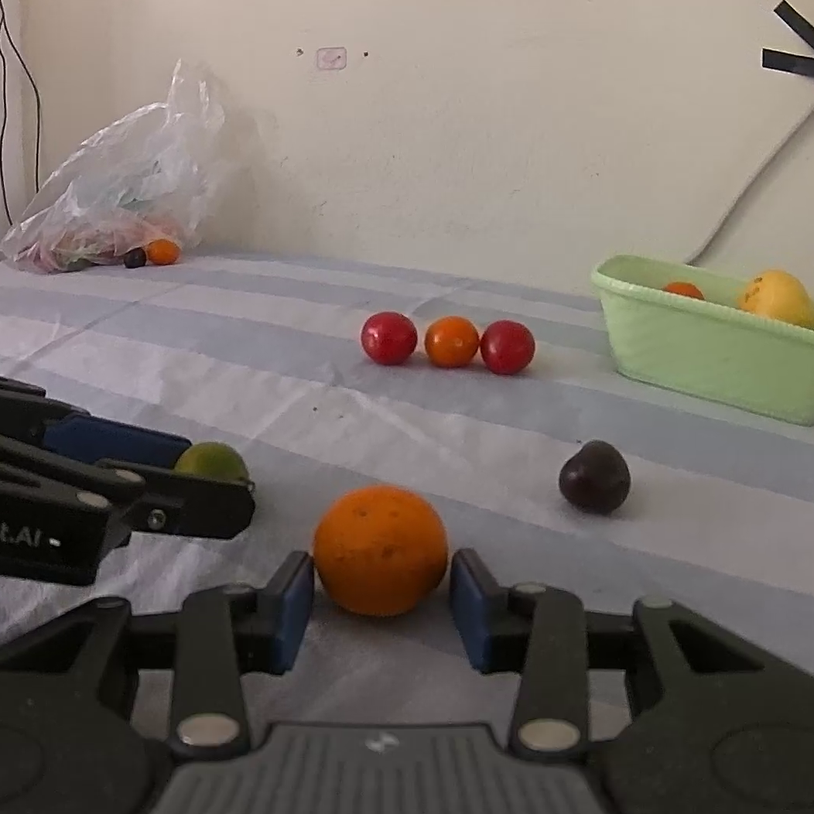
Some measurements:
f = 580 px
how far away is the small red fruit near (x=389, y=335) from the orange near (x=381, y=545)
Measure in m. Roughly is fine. 0.18
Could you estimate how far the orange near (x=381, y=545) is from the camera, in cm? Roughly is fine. 13
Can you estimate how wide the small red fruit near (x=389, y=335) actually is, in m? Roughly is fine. 0.03
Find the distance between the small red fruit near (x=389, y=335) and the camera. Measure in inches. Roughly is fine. 12
